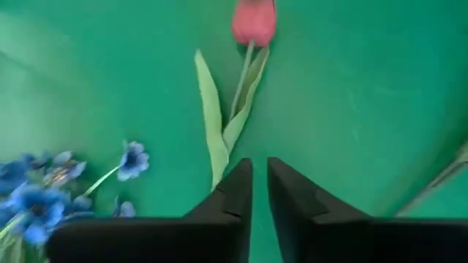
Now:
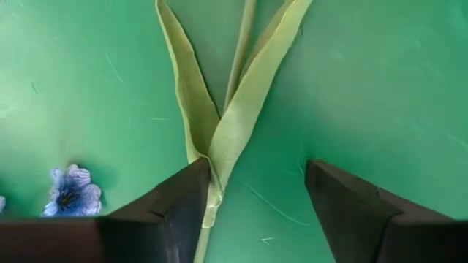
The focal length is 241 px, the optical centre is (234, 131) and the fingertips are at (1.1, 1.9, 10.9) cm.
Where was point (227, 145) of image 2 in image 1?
[229, 140]
